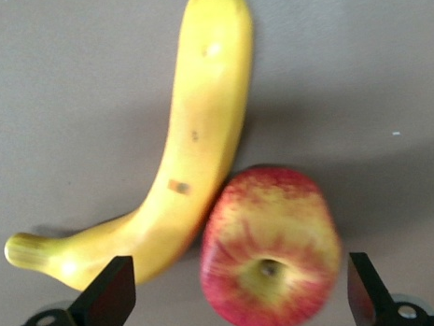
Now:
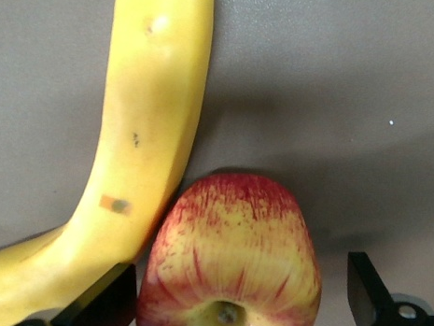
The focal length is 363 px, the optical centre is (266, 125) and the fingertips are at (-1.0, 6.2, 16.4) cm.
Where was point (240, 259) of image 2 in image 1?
[278, 226]
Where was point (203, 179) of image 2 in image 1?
[245, 172]
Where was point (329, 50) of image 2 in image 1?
[347, 74]
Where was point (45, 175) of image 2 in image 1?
[117, 166]
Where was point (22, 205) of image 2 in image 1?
[97, 190]
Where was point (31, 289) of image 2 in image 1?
[117, 253]
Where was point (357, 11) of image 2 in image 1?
[371, 44]
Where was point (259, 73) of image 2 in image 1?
[291, 88]
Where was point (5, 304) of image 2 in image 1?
[99, 264]
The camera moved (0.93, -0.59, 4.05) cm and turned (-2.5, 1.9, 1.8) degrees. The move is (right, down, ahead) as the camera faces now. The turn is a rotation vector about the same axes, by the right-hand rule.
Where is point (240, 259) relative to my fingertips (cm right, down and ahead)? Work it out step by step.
Same point in image 1: (278, 226)
Lens distortion: small
Corrected for the turn = (278, 226) rotated by (2.5, -1.9, -1.8) degrees = (269, 209)
Parallax in y = 209 - 259 = -50 px
Pixels from centre = 209 - 125 = 84 px
Depth = (focal length × move down - pixels from centre × move ahead) / parallax = (363 × (-0.59) - 84 × 4.05) / (-50) = (-214.17 - 340.2) / (-50) = -554.37 / (-50) = 11.1 cm
Right of the camera = (x - centre x) × depth / focal length = (240 - 266) × 11.1 / 363 = -0.8 cm
Down from the camera = (y - centre y) × depth / focal length = (259 - 125) × 11.1 / 363 = 4.1 cm
From the fingertips = (right, down, depth) - fingertips = (-0.8, 4.1, 11.1) - (-1.0, 6.2, 16.4) = (0.2, -2.1, -5.3) cm
Between the fingers? no
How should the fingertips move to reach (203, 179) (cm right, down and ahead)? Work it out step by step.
Same point in image 1: (245, 172)
Lens distortion: small
Corrected for the turn = (245, 172) rotated by (2.5, -1.9, -1.8) degrees = (234, 157)
Parallax in x = 234 - 203 = 31 px
Pixels from centre = 234 - 266 = -32 px
Depth = (focal length × move right - pixels from centre × move ahead) / parallax = (363 × 0.93 - (-32) × 4.05) / 31 = (337.59 - (-129.6)) / 31 = 467.19 / 31 = 15.1 cm
Right of the camera = (x - centre x) × depth / focal length = (203 - 266) × 15.1 / 363 = -2.6 cm
Down from the camera = (y - centre y) × depth / focal length = (179 - 125) × 15.1 / 363 = 2.2 cm
From the fingertips = (right, down, depth) - fingertips = (-2.6, 2.2, 15.1) - (-1.0, 6.2, 16.4) = (-1.6, -4.0, -1.3) cm
Between the fingers? no
